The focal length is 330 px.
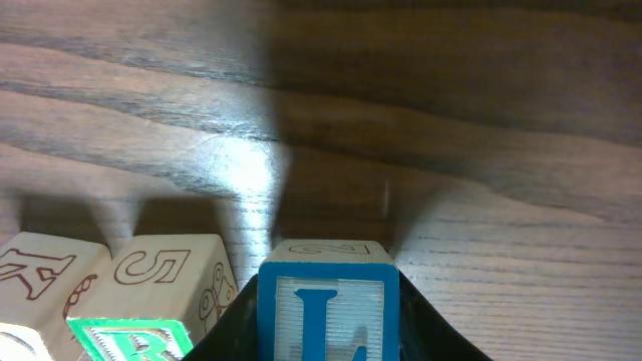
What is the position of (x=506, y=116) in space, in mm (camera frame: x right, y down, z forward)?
(44, -15, 76)

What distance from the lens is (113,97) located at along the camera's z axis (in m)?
0.080

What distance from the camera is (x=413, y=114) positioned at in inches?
3.04

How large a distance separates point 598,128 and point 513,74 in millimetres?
26

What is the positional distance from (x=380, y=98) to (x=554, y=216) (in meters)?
0.060

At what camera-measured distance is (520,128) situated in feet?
0.253

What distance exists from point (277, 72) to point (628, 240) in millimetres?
108

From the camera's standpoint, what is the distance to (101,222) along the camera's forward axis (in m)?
0.102

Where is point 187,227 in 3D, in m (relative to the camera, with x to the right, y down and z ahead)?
(-0.040, 0.015, 0.100)

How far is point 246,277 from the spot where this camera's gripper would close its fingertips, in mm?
28

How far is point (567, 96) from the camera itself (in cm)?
7.3

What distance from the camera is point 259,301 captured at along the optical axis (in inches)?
2.88

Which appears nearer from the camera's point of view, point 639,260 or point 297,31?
point 297,31

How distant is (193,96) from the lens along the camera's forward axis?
0.258ft

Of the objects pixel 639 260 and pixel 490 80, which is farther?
pixel 639 260

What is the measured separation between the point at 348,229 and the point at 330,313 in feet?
0.095

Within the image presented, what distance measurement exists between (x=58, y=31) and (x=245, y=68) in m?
0.043

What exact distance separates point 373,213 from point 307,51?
0.047 meters

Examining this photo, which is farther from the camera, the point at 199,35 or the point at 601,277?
the point at 601,277

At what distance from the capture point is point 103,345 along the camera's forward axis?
0.083 meters

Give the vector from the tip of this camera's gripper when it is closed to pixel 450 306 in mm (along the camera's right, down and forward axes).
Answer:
(46, 9, 16)

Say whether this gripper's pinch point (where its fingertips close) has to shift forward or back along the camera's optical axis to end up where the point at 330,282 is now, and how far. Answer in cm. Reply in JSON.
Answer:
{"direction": "back", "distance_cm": 2.2}

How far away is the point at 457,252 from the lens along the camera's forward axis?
0.322 ft

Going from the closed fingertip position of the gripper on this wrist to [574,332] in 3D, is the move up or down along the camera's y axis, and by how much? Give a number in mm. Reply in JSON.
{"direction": "down", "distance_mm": 19}

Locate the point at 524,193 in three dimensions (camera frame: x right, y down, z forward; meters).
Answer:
(0.055, 0.004, 0.086)
